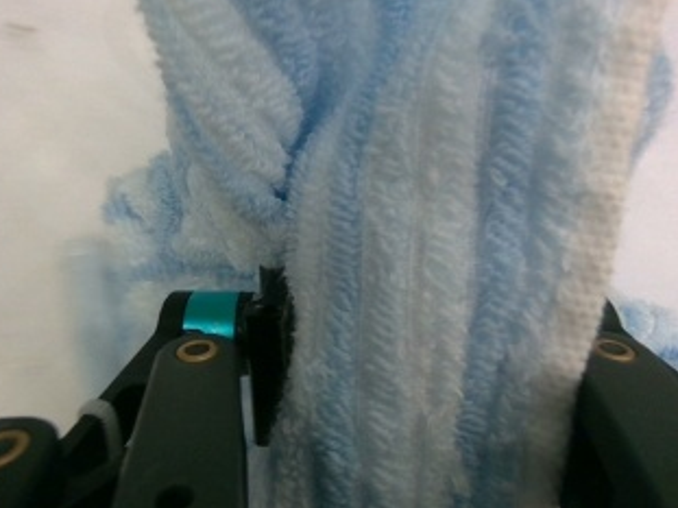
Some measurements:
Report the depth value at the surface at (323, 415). The camera is separated from the surface at (323, 415) by 74 millimeters.
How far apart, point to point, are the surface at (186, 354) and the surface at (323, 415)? A straight line from the surface at (186, 354) to the surface at (323, 415) would be 23 millimeters long.
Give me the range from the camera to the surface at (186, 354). The camera is separated from the surface at (186, 354) by 70 millimeters.
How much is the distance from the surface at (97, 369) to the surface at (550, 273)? The surface at (550, 273) lies at a distance from the surface at (97, 369) of about 113 millimeters.
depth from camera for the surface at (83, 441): The surface at (83, 441) appears at a camera distance of 61 millimeters.
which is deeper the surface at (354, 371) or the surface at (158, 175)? Of the surface at (354, 371) and the surface at (158, 175), the one sitting further away is the surface at (158, 175).
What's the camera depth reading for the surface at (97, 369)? Looking through the camera, the surface at (97, 369) is about 123 millimeters away.
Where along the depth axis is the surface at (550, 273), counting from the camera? The photo places the surface at (550, 273) at a depth of 65 millimeters.
